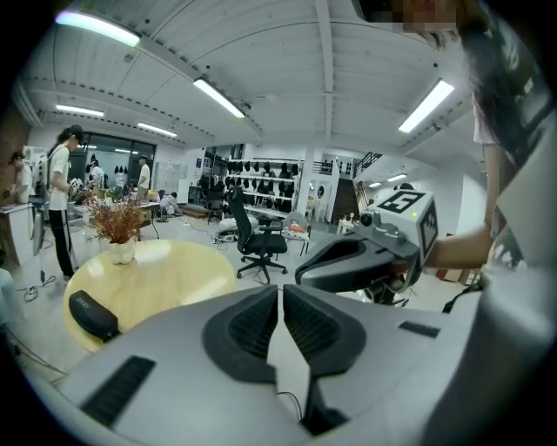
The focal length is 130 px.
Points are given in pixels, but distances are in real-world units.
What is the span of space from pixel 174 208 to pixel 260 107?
11.805 ft

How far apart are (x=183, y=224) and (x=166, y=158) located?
2916 millimetres

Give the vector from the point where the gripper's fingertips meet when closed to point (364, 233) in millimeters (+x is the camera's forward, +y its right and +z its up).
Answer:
(52, 109, 35)

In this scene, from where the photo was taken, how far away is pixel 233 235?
2.543 m

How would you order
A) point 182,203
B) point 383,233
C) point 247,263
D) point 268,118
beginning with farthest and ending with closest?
point 182,203 → point 268,118 → point 247,263 → point 383,233

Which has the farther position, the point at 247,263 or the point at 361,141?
the point at 361,141

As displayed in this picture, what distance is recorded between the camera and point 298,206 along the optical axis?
10.639 feet

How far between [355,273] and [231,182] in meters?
3.602

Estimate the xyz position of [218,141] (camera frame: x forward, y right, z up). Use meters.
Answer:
(3.895, -2.088, 2.732)

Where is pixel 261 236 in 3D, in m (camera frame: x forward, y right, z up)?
(1.704, -0.235, -0.209)

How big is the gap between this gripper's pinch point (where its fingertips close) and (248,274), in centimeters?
167.3

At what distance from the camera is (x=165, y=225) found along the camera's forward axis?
2.614 m

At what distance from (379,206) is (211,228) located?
3.398 meters

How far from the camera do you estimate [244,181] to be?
3.152m

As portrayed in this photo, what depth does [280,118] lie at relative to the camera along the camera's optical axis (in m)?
2.489

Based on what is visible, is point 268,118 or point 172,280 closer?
point 172,280

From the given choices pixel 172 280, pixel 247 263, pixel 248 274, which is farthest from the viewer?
pixel 247 263

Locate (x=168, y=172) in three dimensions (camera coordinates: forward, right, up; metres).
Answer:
(3.714, -3.977, 1.743)

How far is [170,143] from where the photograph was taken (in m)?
3.524

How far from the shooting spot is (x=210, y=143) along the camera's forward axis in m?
3.984

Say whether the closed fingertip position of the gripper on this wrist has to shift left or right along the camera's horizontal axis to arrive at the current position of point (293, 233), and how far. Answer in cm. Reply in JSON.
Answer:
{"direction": "right", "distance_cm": 20.3}

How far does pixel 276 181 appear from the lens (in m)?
2.885

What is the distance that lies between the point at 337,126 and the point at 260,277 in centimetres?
335.0

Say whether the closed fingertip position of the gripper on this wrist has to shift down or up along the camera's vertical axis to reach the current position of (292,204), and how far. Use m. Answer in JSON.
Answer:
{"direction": "up", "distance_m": 0.408}

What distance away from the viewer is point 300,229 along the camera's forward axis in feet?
6.611

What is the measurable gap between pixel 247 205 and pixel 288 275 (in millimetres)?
2049

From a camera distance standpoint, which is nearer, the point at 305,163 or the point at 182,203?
the point at 305,163
